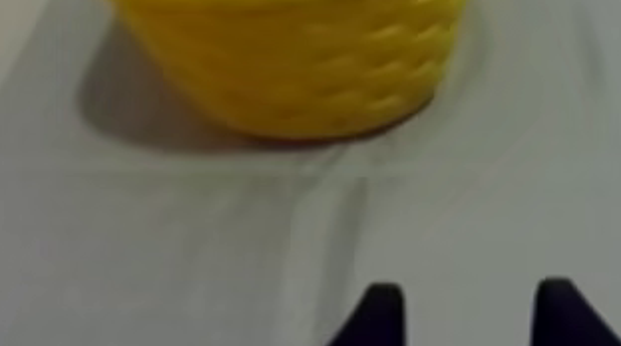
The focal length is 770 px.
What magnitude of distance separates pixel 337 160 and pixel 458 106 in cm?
6.5

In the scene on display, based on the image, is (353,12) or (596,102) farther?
(596,102)

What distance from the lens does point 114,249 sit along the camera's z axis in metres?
0.371

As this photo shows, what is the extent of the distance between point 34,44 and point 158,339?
0.878 ft

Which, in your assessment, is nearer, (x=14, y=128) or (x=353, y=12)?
(x=353, y=12)

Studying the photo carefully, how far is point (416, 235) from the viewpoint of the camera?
33.3cm

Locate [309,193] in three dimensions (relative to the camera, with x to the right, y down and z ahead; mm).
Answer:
(0, 10, 362)

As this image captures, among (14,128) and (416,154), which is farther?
(14,128)

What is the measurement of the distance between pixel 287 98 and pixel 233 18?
0.176ft

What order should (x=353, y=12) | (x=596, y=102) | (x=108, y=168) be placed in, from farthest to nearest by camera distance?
(x=108, y=168) > (x=596, y=102) > (x=353, y=12)

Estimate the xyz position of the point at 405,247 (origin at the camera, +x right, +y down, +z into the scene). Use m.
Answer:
(0.040, 0.032, 0.331)

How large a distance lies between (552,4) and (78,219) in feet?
0.922

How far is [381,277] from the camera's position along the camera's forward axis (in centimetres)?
32.4

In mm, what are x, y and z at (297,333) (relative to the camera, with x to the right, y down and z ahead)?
(-6, 66, 316)

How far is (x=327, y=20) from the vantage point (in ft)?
1.002

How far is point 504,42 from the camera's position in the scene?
39.5 centimetres

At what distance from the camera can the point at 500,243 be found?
0.318 m

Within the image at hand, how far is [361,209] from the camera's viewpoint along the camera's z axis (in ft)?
1.149

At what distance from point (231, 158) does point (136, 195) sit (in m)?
0.054

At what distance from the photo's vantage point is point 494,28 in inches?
15.87

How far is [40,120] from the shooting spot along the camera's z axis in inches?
17.78

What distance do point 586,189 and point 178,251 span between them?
189 millimetres

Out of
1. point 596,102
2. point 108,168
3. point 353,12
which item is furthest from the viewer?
point 108,168
